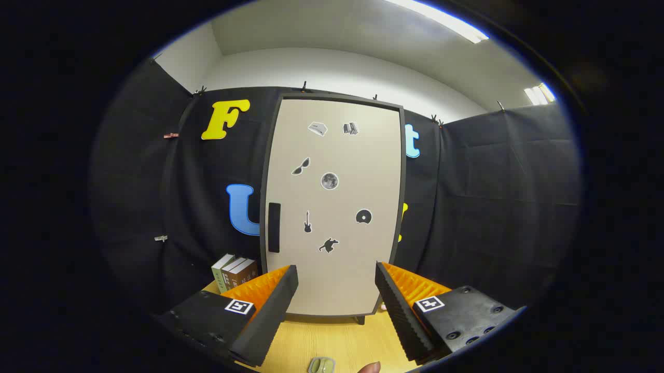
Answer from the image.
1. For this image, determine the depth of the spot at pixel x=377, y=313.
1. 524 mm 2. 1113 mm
1
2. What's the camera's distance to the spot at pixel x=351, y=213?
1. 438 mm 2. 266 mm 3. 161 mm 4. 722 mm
1
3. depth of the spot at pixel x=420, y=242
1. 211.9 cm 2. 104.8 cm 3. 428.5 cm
2
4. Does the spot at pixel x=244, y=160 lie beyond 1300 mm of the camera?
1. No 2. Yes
1
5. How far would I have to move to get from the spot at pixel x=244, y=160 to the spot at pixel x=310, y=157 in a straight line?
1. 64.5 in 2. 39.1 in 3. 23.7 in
3
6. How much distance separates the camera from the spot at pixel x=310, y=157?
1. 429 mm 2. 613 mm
1
